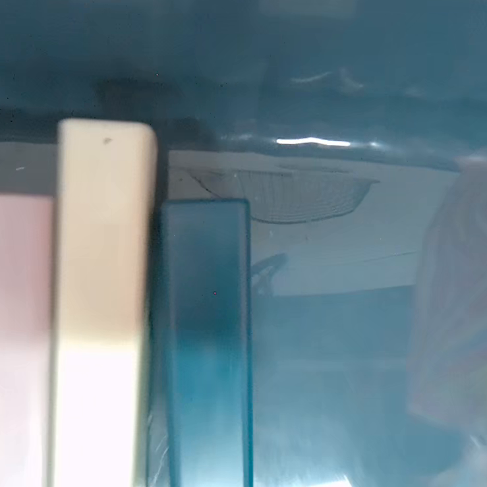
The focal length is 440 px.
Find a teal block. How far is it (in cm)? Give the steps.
Position in the image: (210, 406)
Edges: (167, 424), (252, 423)
Apparent span = √((252 − 167)² + (424 − 423)²) = 85 px
Physical span ≈ 2.7 cm
Distance from the camera = focal length × physical span ÷ apparent span = 440 × 2.7 ÷ 85 = 14.0 cm
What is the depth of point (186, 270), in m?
0.136
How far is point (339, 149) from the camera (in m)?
0.162
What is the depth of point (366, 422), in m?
0.175
